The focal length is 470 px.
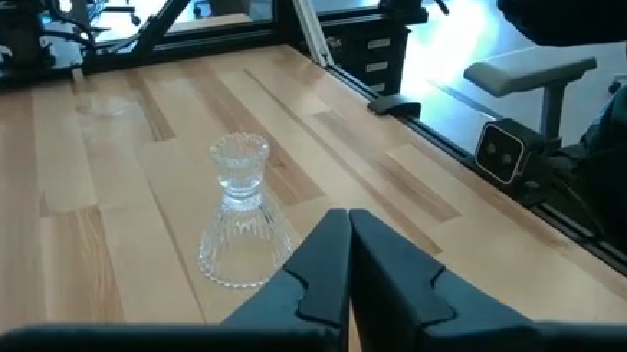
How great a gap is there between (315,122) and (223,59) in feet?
0.759

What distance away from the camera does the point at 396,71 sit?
33.88 inches

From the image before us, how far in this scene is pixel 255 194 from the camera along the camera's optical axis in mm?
317

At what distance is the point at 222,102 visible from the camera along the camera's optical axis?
0.563 meters

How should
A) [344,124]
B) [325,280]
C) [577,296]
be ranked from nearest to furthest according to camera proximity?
[325,280] < [577,296] < [344,124]

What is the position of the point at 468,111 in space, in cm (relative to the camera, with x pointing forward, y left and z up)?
(242.1, -80.5, 33.9)

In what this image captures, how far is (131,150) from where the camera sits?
1.532ft

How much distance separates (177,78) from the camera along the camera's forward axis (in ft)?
2.028

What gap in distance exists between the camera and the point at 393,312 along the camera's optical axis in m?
0.070

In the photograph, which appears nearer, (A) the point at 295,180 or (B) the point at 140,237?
(B) the point at 140,237

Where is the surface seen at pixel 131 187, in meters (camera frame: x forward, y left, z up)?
(0.416, 0.163, -0.010)

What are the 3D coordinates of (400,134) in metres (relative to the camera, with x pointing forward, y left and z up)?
(0.509, -0.095, 0.046)

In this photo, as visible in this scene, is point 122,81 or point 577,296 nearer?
point 577,296

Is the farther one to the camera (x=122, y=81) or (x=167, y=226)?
(x=122, y=81)

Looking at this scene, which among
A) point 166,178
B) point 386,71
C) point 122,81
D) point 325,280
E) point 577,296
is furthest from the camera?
point 386,71

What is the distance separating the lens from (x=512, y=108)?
2.347m

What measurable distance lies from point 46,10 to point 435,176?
0.527m

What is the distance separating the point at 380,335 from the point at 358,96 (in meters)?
0.525

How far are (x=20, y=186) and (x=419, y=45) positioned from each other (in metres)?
3.140

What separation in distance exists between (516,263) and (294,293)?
0.327 metres

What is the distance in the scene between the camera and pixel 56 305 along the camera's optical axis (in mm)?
308

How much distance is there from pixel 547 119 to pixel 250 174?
79.4 centimetres

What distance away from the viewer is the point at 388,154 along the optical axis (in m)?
0.474
